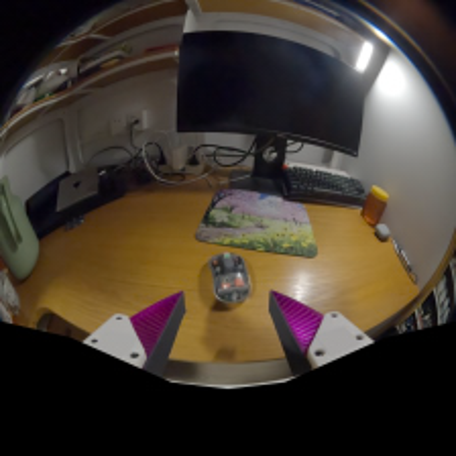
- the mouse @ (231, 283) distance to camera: 260 mm
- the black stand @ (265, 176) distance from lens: 590 mm
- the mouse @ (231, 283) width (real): 57 mm
